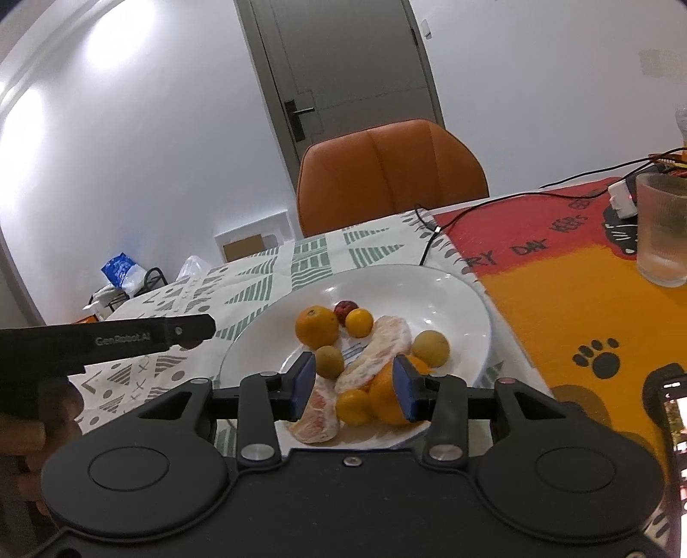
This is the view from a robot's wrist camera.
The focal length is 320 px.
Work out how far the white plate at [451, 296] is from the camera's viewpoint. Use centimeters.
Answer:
Roughly 24.7 centimeters from the viewpoint.
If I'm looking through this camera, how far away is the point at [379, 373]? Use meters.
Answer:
0.190 meters.
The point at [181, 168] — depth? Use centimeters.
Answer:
154.8 centimeters or so.
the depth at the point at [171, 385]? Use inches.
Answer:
11.4 inches from the camera.
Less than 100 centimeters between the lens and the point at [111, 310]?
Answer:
No.
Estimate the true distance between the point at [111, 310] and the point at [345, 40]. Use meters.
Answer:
2.315 meters or so.
